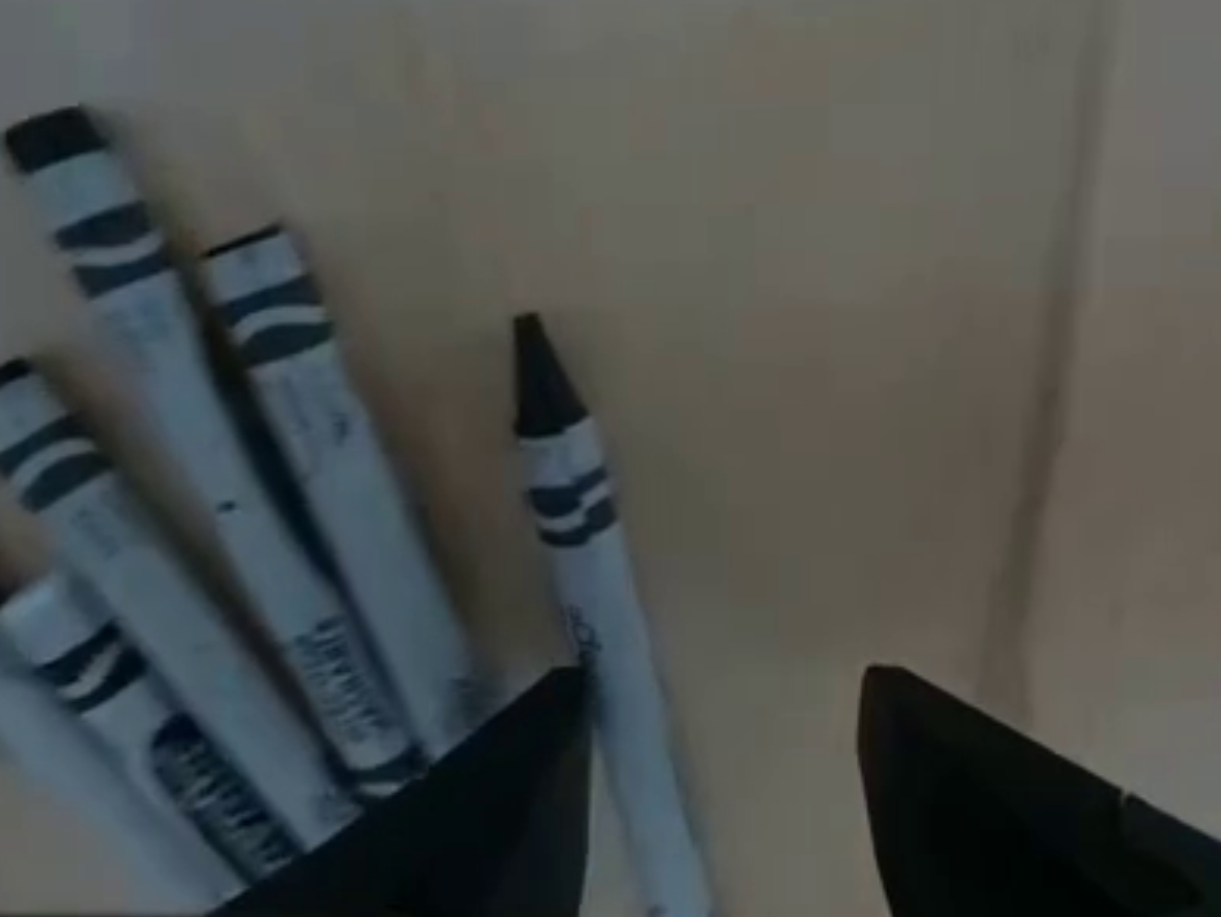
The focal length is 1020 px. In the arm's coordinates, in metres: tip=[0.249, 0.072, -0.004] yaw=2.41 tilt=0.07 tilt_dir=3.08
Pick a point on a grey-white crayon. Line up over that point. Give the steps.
Grey-white crayon: at (258, 276)
Spot straight below the gripper: (728, 665)
Offset right in the picture: about -0.046 m
Offset up in the picture: about 0.044 m
Picture right, in the arm's axes = (cos(yaw), sin(yaw)) = (cos(2.41), sin(2.41)) = (-0.744, 0.668)
Picture up, in the arm's axes = (-sin(yaw), cos(yaw)) = (-0.668, -0.744)
Move = offset right * picture right + offset up * picture up = -0.046 * (-0.744, 0.668) + 0.044 * (-0.668, -0.744) = (0.005, -0.063) m
Goal = tip + move = (0.249, 0.072) + (0.005, -0.063) = (0.254, 0.009) m
Length of the move = sqrt(0.005^2 + (-0.063)^2) = 0.063 m
Lined up before the move (within 0.02 m)? 0.063 >= 0.02, so no
